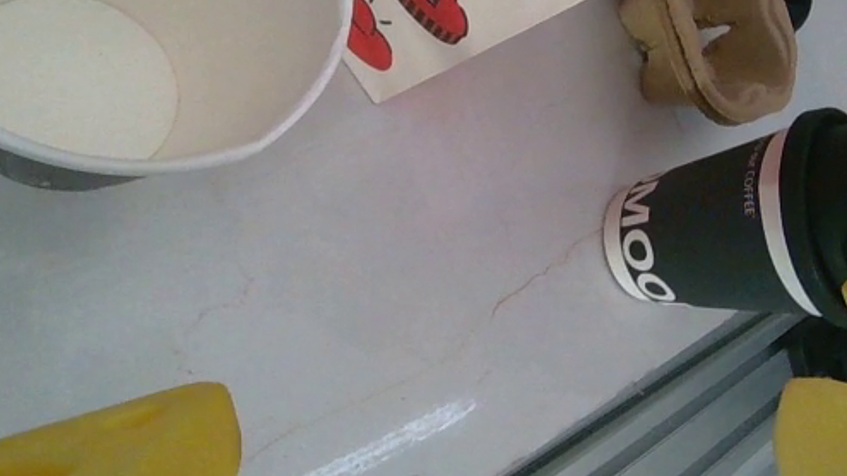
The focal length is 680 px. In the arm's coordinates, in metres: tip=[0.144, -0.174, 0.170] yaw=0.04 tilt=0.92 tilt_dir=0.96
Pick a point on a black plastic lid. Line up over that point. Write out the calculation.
Black plastic lid: at (841, 202)
Spot straight below the gripper: (200, 367)
Error right in the picture ≈ 0.184 m
Error up in the picture ≈ 0.054 m
Picture right, in the arm's axes = (cos(yaw), sin(yaw)) = (cos(0.04), sin(0.04)) = (0.999, 0.040)
Picture up, in the arm's axes = (-sin(yaw), cos(yaw)) = (-0.040, 0.999)
Move = error right × picture right + error up × picture up = 0.184 × (0.999, 0.040) + 0.054 × (-0.040, 0.999) = (0.182, 0.061) m
Goal = tip + move = (0.144, -0.174) + (0.182, 0.061) = (0.326, -0.113) m
Length of the move = √(0.182² + 0.061²) = 0.192 m
Lined up to begin with (within 0.02 m)? 0.192 ≥ 0.02, so no
